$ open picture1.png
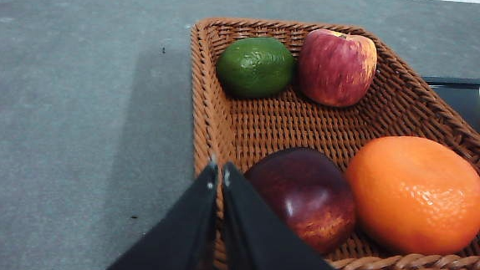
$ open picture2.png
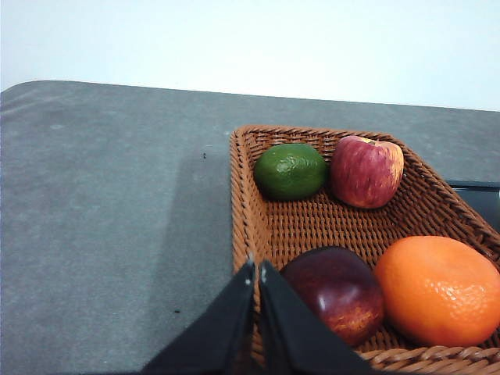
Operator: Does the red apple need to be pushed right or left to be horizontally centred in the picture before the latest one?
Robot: left
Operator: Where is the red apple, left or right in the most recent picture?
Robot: right
